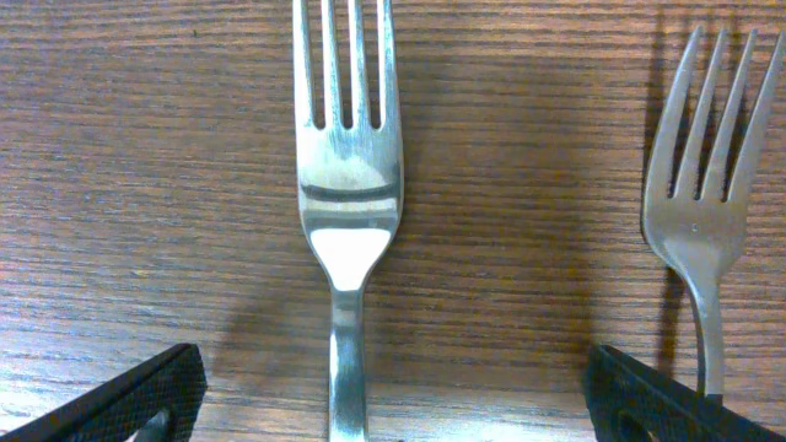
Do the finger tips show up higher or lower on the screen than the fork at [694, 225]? lower
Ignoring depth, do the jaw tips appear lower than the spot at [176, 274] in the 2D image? yes
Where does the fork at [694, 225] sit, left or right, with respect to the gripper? right
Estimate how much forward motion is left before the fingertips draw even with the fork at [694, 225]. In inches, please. 0.7
